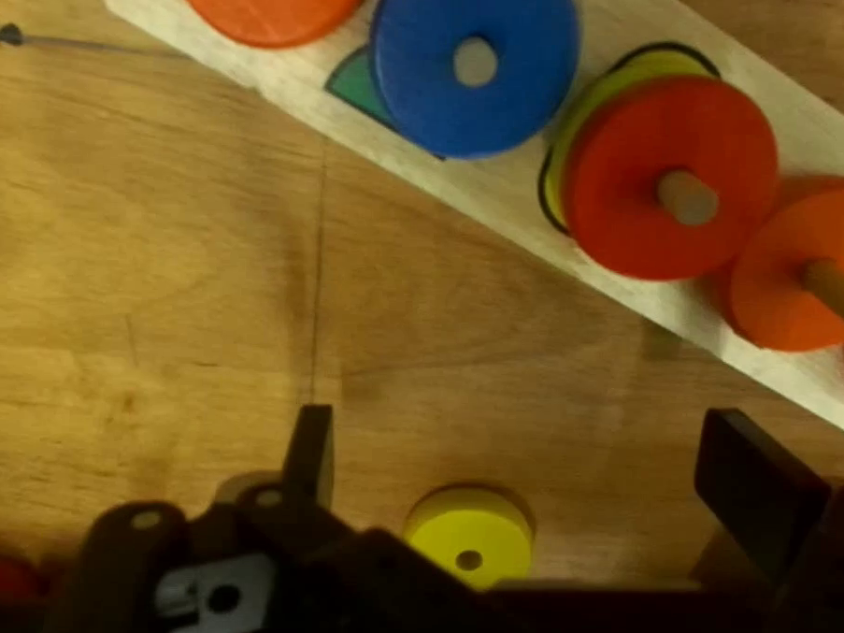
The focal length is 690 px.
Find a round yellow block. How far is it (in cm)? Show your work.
Location: (467, 526)
Opposite edges: (424, 498), (529, 569)
Apparent size = sqrt((529 - 424)^2 + (569 - 498)^2) = 127 px
Actual size: about 3.7 cm
Depth = focal length * actual size / apparent size = 690 * 3.7 / 127 = 20.1 cm
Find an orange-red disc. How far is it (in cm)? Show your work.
Location: (683, 122)
Opposite edges: (565, 178), (778, 178)
Apparent size = 778 - 565 = 213 px
Actual size: about 3.7 cm
Depth = focal length * actual size / apparent size = 690 * 3.7 / 213 = 12.0 cm
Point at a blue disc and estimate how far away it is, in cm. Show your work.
Location: (467, 122)
Opposite edges: (375, 79), (572, 79)
Apparent size = 572 - 375 = 197 px
Actual size: about 3.5 cm
Depth = focal length * actual size / apparent size = 690 * 3.5 / 197 = 12.3 cm
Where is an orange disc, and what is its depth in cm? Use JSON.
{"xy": [837, 221], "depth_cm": 13.1}
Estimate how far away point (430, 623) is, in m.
0.08
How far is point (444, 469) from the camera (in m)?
0.19
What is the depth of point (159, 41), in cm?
14.5
